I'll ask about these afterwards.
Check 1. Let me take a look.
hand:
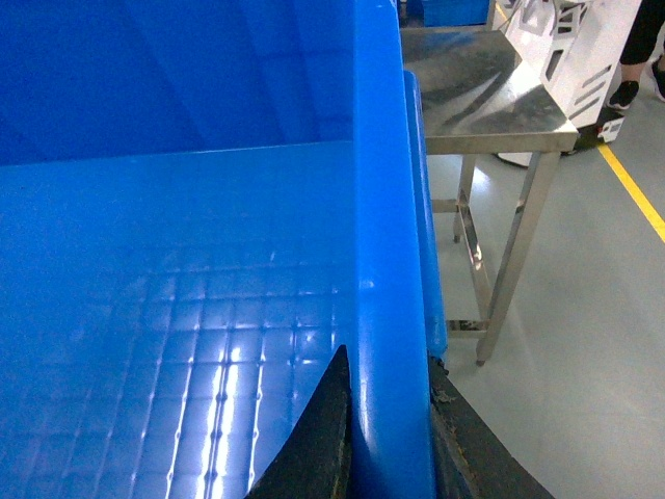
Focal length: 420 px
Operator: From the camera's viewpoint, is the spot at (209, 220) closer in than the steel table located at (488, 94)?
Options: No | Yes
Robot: Yes
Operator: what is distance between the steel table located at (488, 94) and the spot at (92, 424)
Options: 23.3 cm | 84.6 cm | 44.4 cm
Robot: 84.6 cm
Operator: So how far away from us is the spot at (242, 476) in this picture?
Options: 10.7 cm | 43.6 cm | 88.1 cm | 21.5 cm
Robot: 21.5 cm
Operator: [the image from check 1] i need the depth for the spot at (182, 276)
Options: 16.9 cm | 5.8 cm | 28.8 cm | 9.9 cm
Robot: 28.8 cm
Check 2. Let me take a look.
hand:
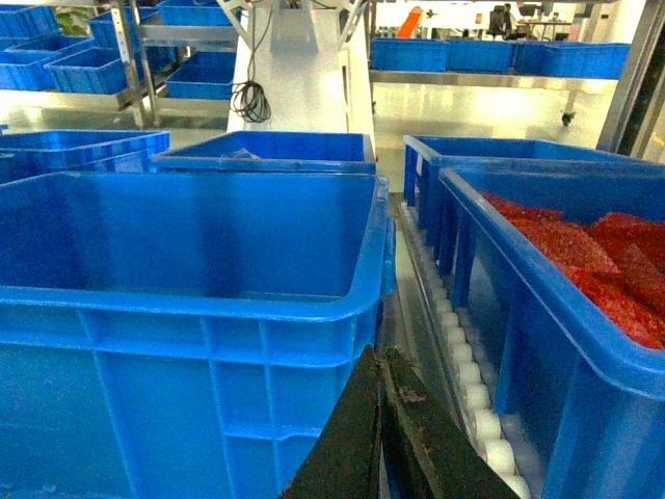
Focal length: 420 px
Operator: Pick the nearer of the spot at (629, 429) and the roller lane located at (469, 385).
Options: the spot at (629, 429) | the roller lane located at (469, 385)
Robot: the spot at (629, 429)
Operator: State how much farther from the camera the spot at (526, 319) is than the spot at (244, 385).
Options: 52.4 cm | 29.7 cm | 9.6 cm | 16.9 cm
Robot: 9.6 cm
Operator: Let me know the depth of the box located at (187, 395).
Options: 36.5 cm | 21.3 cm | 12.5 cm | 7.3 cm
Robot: 21.3 cm
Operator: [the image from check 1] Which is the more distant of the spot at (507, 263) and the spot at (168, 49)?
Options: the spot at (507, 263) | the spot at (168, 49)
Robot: the spot at (507, 263)
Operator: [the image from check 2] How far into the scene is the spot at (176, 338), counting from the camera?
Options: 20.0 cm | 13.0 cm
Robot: 20.0 cm
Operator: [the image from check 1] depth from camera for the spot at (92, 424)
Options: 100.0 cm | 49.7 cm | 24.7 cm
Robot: 24.7 cm
